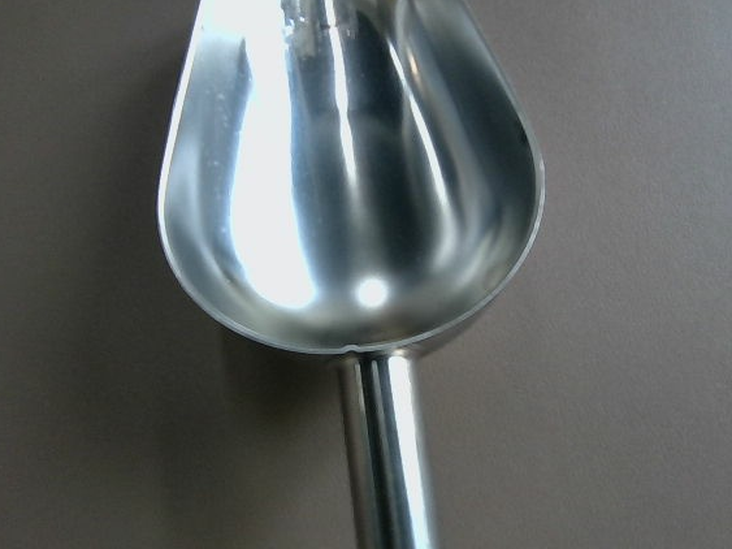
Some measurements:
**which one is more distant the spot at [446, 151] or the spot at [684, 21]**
The spot at [684, 21].

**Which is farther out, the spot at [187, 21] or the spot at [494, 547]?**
The spot at [187, 21].

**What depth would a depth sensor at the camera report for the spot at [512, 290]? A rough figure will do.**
Approx. 184 mm.

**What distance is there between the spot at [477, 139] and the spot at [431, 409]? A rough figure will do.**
Approx. 78 mm.

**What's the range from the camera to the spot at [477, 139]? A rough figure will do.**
Approx. 160 mm.

